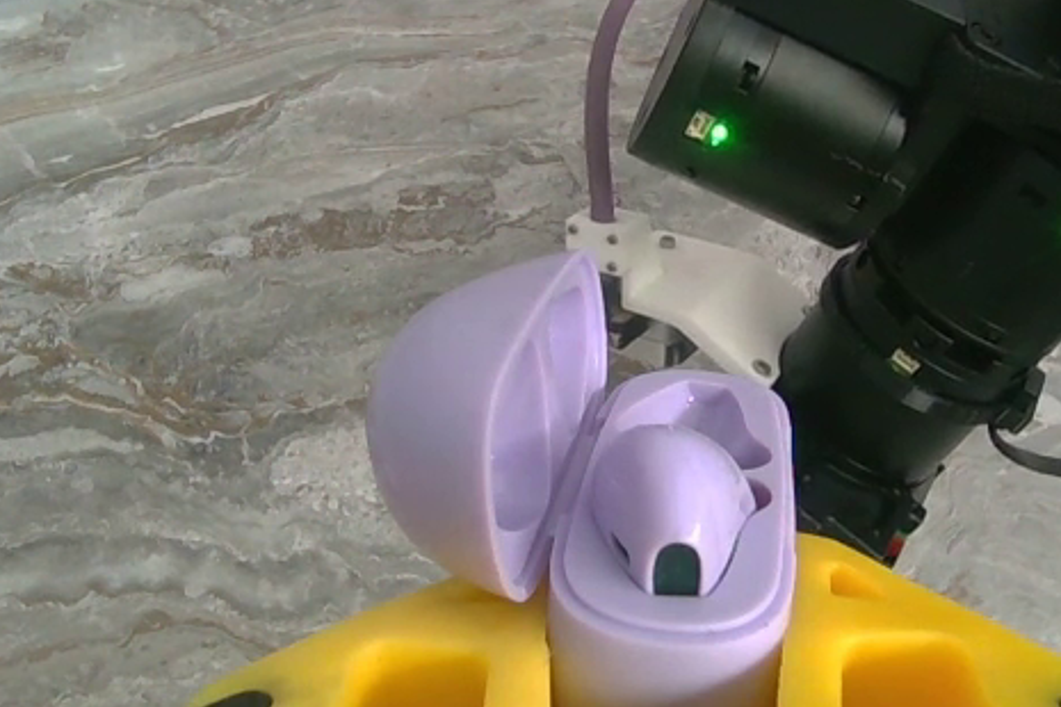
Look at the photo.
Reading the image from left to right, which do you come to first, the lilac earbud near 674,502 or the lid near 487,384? the lid
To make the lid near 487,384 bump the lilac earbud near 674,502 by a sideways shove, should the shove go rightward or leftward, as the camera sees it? rightward
